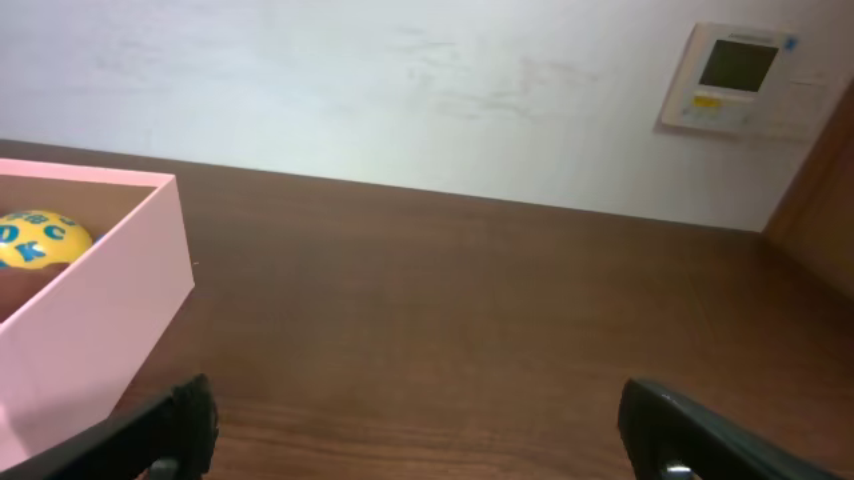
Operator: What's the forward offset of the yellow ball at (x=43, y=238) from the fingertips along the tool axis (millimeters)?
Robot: 188 millimeters more.
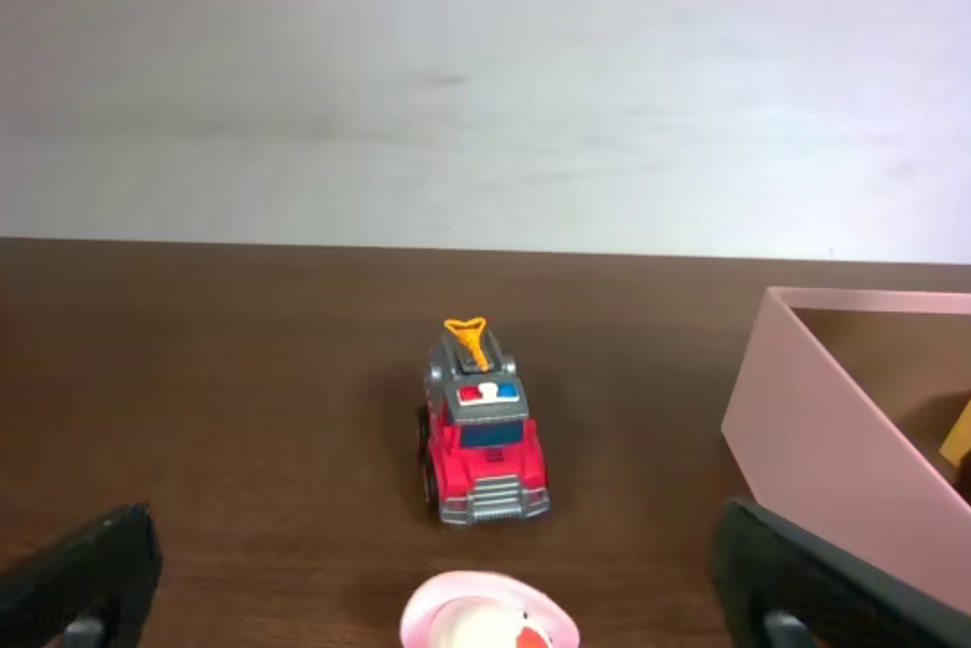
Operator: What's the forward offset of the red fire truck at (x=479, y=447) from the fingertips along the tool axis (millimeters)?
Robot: 169 millimeters more.
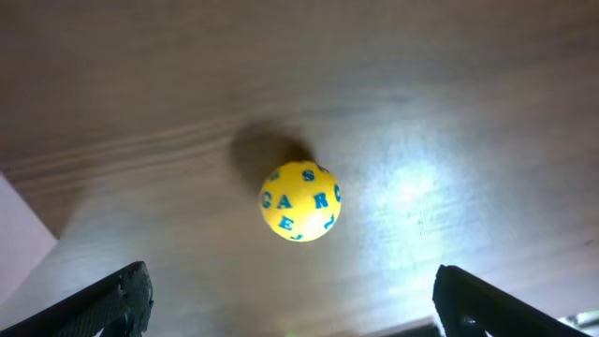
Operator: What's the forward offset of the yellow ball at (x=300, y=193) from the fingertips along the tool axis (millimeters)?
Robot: 123 millimeters more.
